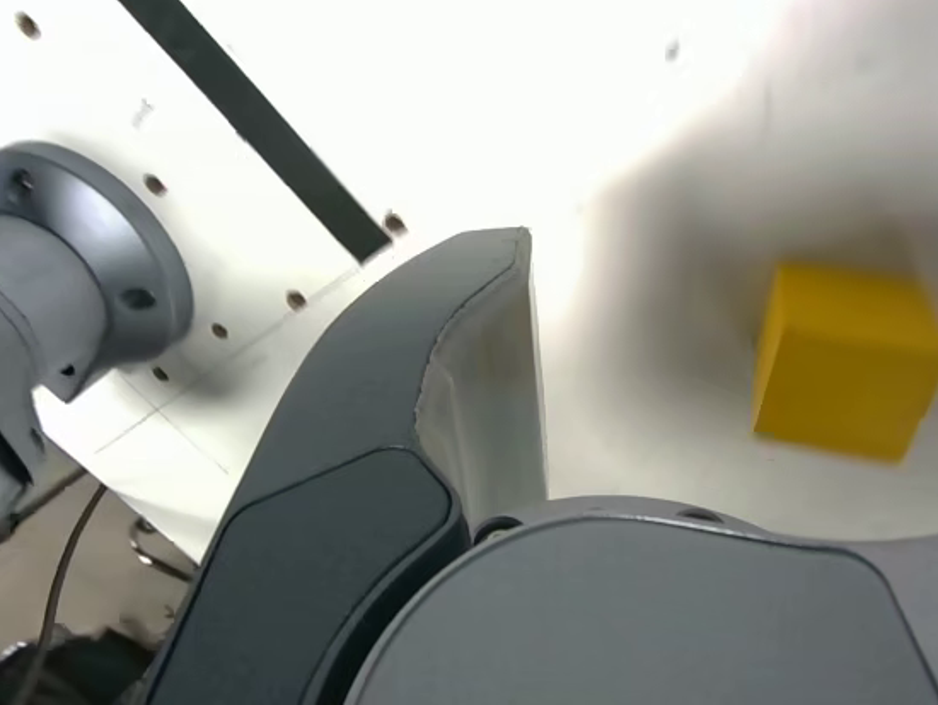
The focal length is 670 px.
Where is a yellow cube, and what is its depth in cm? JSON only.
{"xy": [845, 359], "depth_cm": 17.0}
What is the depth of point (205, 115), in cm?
23.6
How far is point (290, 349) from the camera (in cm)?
29.0
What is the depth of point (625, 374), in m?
0.245
